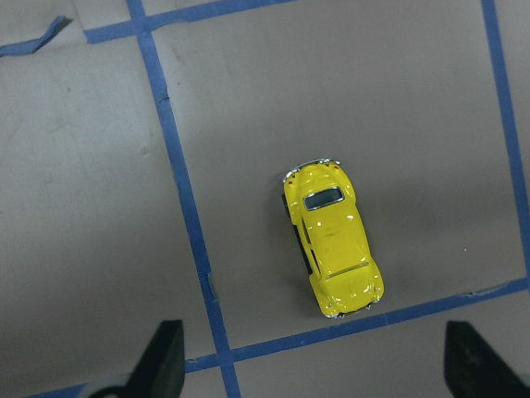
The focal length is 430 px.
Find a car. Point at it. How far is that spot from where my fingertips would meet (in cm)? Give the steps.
Where the fingertips would meet: at (310, 331), depth ≈ 16.0 cm
Car: at (318, 193), depth ≈ 26.9 cm
Forward = object depth - fingertip depth = 26.9 - 16.0 = 10.9 cm
Right of the fingertips ≈ 1.3 cm
Down from the fingertips ≈ -4.7 cm
Straight-line distance = √(forward² + right² + down²) = √(10.9² + 1.3² + (-4.7)²) = 11.9 cm
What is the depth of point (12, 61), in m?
0.278
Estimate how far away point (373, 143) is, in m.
0.301
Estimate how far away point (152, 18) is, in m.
0.281
